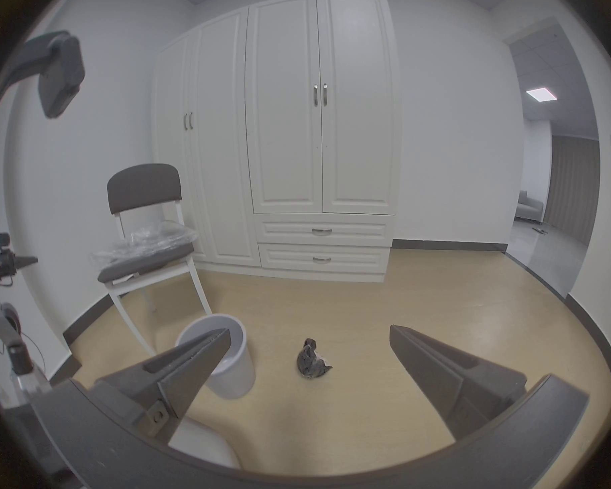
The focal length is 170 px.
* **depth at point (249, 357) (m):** 0.498
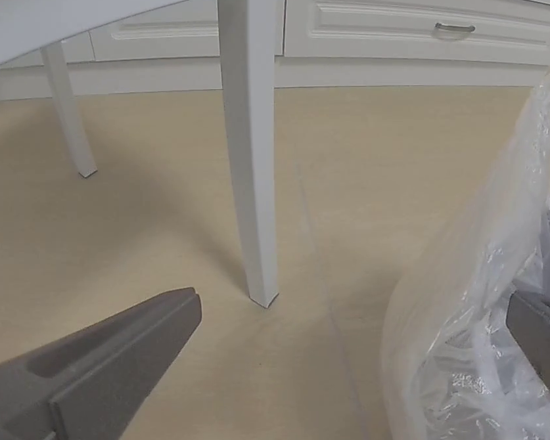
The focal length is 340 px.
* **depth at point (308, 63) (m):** 0.692
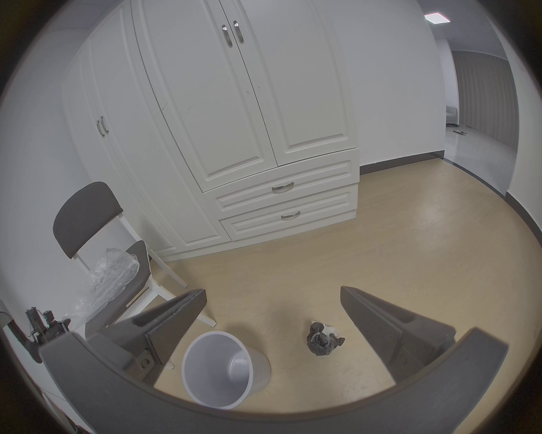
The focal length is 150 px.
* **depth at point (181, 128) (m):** 0.511
